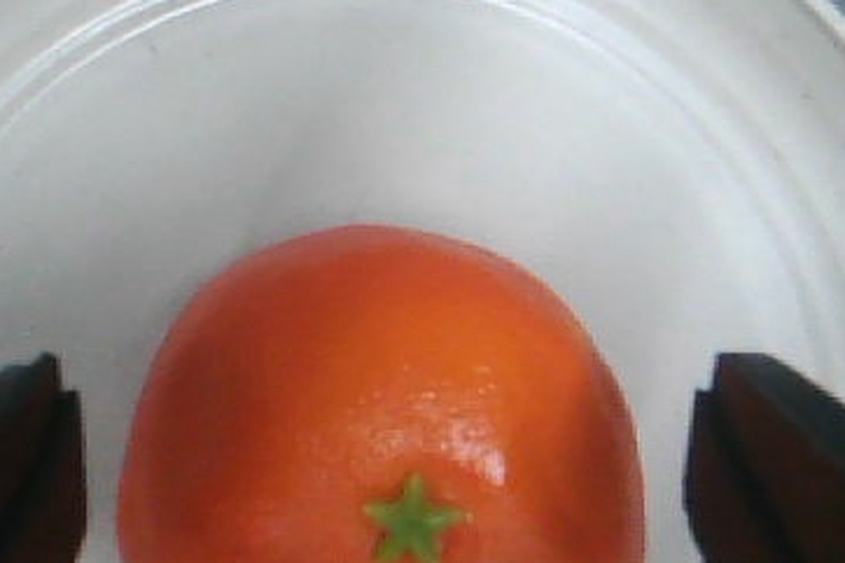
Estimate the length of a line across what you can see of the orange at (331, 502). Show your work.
True size ≈ 6.4 cm
Endpoints: (120, 502), (640, 502)
Size in the image = 640 − 120 = 520 px
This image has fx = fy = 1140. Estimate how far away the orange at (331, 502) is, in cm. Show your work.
Distance = focal length × true size / size in the image = 1140 × 6.4 / 520 = 14.0 cm
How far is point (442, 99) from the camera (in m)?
0.207
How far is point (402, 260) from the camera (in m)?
0.146
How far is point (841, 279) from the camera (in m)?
0.196
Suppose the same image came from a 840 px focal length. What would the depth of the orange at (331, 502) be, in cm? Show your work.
Distance = focal length × true size / size in the image = 840 × 6.4 / 520 = 10.3 cm
